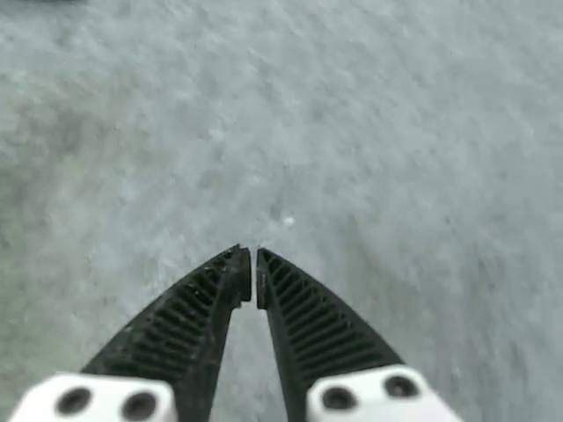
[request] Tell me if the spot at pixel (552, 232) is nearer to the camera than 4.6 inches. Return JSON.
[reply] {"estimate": false}
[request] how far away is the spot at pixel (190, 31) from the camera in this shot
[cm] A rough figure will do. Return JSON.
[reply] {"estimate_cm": 21}
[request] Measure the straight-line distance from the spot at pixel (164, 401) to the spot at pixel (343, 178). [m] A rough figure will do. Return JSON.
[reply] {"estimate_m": 0.17}
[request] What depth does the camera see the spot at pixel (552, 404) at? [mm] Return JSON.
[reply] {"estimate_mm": 241}
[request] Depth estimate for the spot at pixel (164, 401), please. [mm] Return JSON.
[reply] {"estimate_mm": 72}
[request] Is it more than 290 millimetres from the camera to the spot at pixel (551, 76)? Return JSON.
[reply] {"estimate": false}
